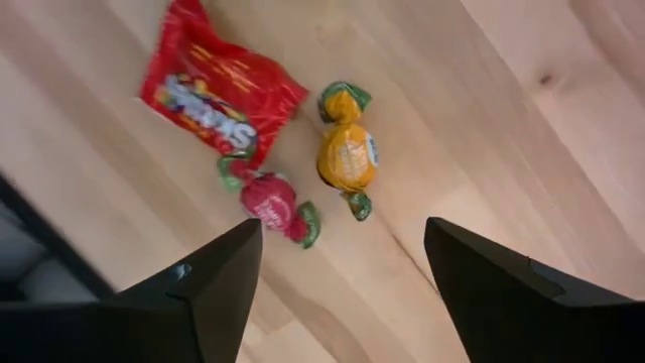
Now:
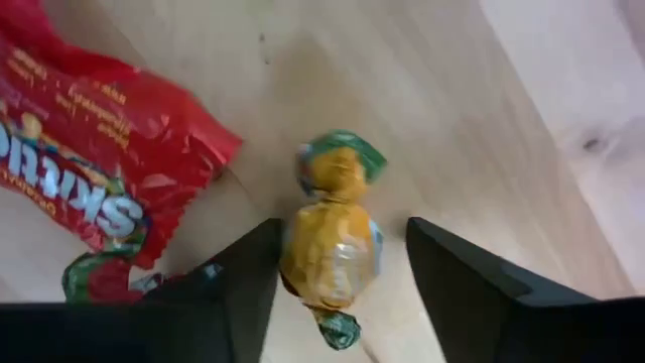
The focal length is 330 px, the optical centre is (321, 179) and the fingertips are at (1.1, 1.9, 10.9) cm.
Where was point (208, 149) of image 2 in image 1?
[290, 94]
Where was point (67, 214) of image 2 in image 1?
[213, 136]
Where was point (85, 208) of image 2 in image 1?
[224, 131]
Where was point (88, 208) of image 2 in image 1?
[225, 131]
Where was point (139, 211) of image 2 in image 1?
[252, 132]
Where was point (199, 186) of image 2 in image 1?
[284, 117]
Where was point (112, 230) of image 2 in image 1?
[237, 144]
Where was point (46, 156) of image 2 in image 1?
[206, 103]
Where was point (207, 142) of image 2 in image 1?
[289, 90]
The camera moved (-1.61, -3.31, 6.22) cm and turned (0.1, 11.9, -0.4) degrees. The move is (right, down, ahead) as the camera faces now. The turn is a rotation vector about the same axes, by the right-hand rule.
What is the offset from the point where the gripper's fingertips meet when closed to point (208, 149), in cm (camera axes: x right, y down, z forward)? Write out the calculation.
Match in image 1: (290, 94)
Lens distortion: small
Without the rotation = (290, 94) rotated by (-0.1, -11.9, 0.4) degrees = (219, 91)
Shift in y = 91 - 149 = -58 px
Pixels from centre = 91 - 179 = -88 px
Depth = (focal length * move down - pixels from centre * move ahead) / shift = (330 * (-3.31) - (-88) * 6.22) / (-58) = (-1092.3 - (-547.36)) / (-58) = -544.94 / (-58) = 9.4 cm
Right of the camera = (x - centre x) * depth / focal length = (208 - 321) * 9.4 / 330 = -3.2 cm
Down from the camera = (y - centre y) * depth / focal length = (149 - 179) * 9.4 / 330 = -0.9 cm
Offset = (right, down, depth) - fingertips = (-3.2, -0.9, 9.4) - (1.1, 1.9, 10.9) = (-4.3, -2.8, -1.5) cm
Would closing now pinch that exact spot? no
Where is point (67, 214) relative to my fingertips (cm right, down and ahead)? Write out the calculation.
Match in image 1: (213, 136)
Lens distortion: small
Without the rotation = (213, 136) rotated by (-0.1, -11.9, 0.4) degrees = (131, 131)
Shift in y = 131 - 214 = -83 px
Pixels from centre = 131 - 179 = -48 px
Depth = (focal length * move down - pixels from centre * move ahead) / shift = (330 * (-3.31) - (-48) * 6.22) / (-83) = (-1092.3 - (-298.56)) / (-83) = -793.74 / (-83) = 9.6 cm
Right of the camera ~ -7.6 cm
Down from the camera ~ 1.0 cm
Offset = (right, down, depth) - fingertips = (-7.6, 1.0, 9.6) - (1.1, 1.9, 10.9) = (-8.7, -0.9, -1.3) cm
Would closing now pinch that exact spot? no
